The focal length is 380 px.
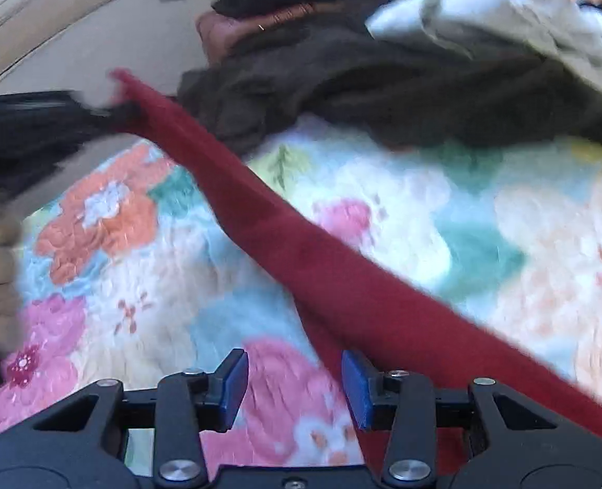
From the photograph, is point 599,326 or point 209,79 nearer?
point 599,326

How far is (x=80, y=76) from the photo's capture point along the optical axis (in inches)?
24.81

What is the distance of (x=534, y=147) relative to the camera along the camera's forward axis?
0.242 m

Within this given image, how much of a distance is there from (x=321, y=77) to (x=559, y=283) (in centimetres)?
23.4

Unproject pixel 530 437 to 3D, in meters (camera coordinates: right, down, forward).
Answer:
(0.044, 0.036, 0.058)

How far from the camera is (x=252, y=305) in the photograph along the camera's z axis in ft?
0.767

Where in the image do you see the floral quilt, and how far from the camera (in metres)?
(535,231), 0.201 metres

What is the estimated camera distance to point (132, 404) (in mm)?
80

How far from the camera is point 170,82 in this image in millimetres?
717

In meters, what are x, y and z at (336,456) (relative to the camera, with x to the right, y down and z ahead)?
(0.017, 0.098, 0.161)

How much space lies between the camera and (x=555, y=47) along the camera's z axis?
0.233 meters

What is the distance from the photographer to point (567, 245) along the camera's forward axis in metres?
0.188

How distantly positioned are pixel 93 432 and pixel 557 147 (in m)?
0.307

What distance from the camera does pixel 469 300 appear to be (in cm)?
18.8

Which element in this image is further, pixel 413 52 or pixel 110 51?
pixel 110 51

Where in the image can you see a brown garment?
[378, 85]

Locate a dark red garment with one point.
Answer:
[315, 268]

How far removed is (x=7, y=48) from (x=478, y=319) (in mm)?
858

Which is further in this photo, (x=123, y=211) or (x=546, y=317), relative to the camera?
(x=123, y=211)

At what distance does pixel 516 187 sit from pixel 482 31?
0.419 feet
